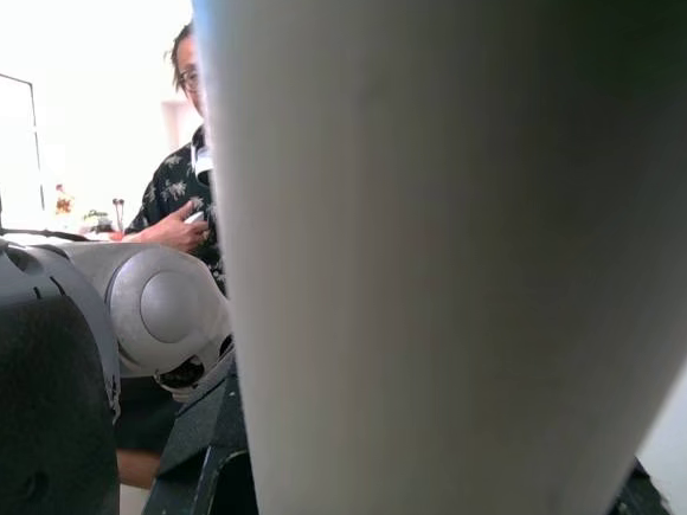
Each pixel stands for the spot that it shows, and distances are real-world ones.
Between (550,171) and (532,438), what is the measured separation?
32mm

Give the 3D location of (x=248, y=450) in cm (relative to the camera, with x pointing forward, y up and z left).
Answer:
(6.4, -2.6, 1.3)

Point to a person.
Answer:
(183, 194)

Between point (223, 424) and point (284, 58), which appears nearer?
point (284, 58)

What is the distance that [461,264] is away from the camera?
47 millimetres

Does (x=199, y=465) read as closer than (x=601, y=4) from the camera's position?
No

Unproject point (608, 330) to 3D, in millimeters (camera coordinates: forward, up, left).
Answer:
(52, -8, -28)

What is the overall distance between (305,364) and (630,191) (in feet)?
0.126

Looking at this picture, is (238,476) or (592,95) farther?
(238,476)

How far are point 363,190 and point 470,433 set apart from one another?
0.101 feet

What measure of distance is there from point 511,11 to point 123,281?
21.9 centimetres

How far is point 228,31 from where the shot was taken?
48 millimetres

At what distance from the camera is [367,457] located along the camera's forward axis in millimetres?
58

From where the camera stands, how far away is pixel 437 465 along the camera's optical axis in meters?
0.057

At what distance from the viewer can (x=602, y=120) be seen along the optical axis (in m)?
0.043

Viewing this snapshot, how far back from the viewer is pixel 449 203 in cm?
4.6

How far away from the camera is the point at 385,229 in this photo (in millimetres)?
48

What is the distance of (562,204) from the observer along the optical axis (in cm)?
4.5
